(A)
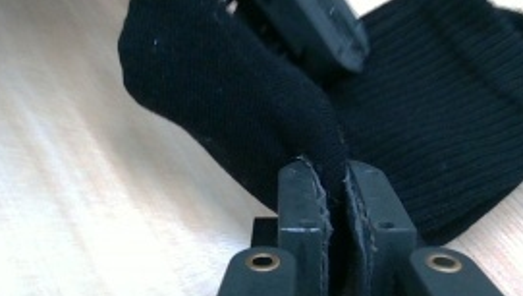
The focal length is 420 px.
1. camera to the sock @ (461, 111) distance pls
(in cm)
13.0
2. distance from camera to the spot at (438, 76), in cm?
13.9
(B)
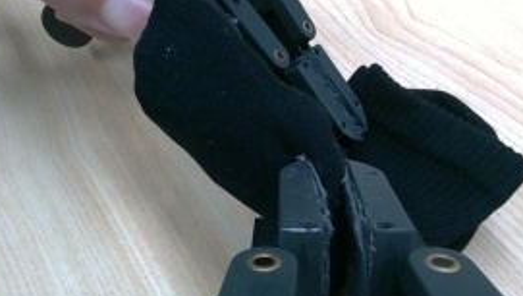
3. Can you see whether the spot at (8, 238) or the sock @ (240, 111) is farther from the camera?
spot at (8, 238)
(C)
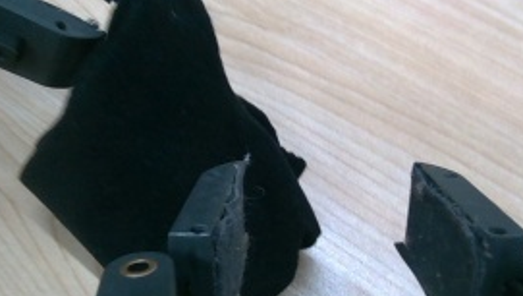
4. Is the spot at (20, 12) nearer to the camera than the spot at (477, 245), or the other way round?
spot at (477, 245)
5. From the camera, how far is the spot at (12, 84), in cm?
20.8
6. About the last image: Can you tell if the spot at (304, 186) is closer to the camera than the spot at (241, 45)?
Yes.
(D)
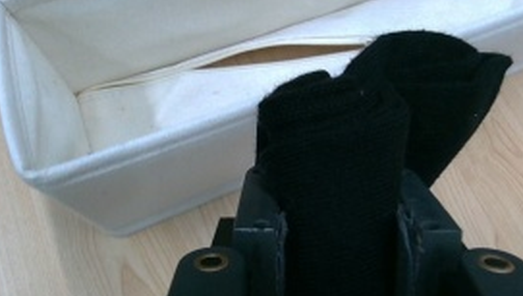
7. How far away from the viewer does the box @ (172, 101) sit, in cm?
28.7
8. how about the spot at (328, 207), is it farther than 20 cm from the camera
No.
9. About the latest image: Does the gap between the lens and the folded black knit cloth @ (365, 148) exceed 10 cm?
No.
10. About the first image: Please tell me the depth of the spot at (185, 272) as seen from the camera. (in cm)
12.4
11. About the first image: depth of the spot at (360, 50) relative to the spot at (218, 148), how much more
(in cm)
3.8
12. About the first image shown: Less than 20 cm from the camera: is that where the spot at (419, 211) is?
Yes.
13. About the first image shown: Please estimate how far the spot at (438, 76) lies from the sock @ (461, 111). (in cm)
1.6
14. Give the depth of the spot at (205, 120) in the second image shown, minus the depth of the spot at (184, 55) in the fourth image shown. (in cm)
-20.1
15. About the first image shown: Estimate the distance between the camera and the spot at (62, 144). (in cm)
14.4
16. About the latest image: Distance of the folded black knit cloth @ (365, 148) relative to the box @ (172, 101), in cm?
22.2
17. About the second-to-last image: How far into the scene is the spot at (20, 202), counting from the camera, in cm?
17.4
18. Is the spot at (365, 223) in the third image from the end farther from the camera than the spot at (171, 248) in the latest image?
No.
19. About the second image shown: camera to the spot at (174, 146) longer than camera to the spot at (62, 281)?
Yes.
